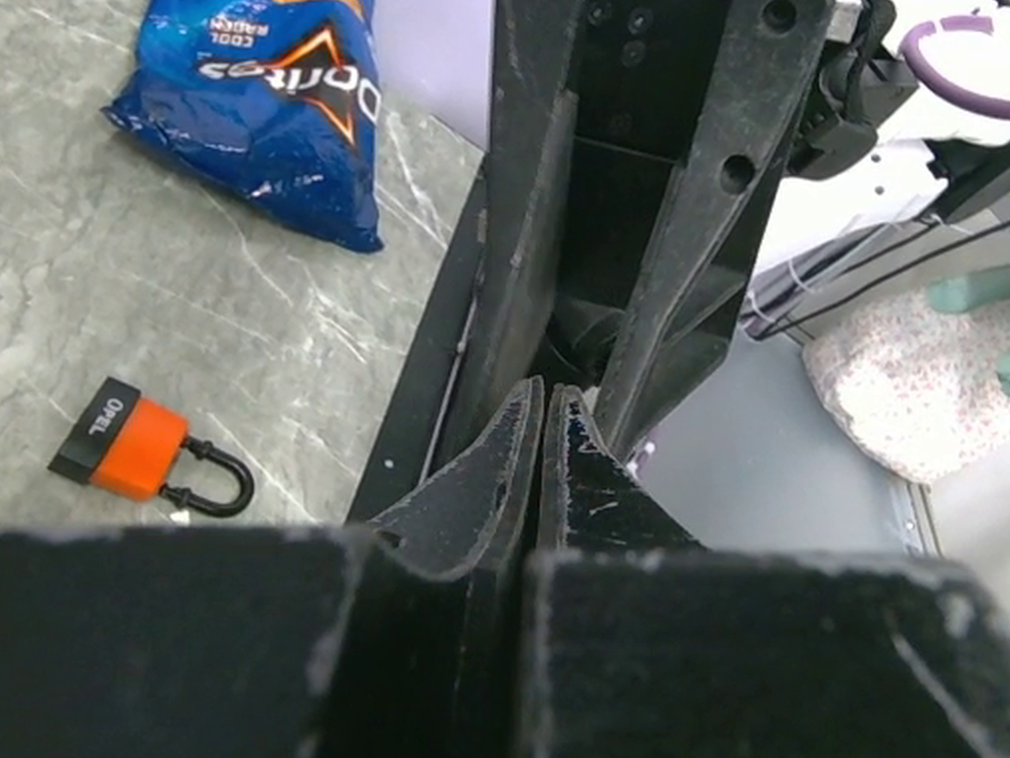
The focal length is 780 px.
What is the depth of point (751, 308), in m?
0.820
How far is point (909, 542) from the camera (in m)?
0.785
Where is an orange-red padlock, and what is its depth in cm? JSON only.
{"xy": [124, 443], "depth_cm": 33.6}
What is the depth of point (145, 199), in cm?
44.2
